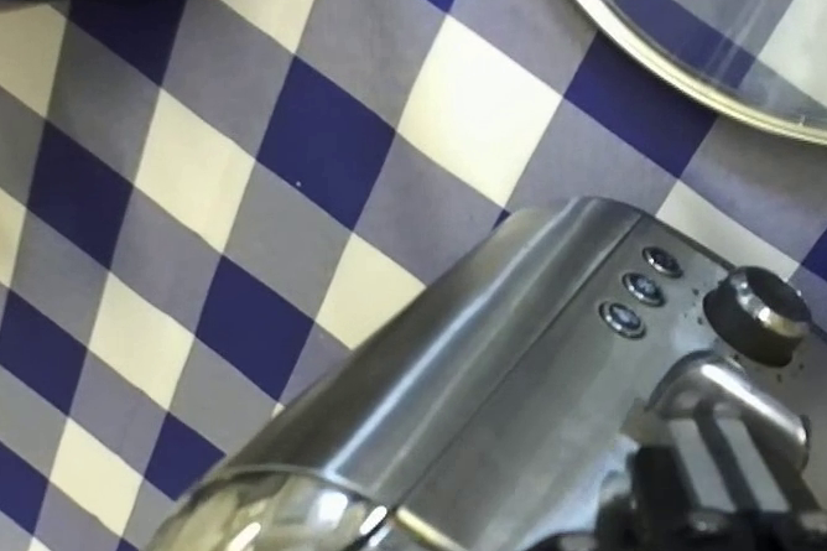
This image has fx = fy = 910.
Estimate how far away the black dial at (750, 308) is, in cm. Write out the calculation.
Actual size ≈ 2.6 cm
Edges: (720, 282), (797, 348)
Size in pixels = √((797 - 720)² + (348 - 282)²) = 101 px
Distance from the camera = focal length · actual size / size in pixels = 910 · 2.6 / 101 = 23.4 cm
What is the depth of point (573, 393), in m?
0.188
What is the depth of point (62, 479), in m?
0.430
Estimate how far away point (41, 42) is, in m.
0.339
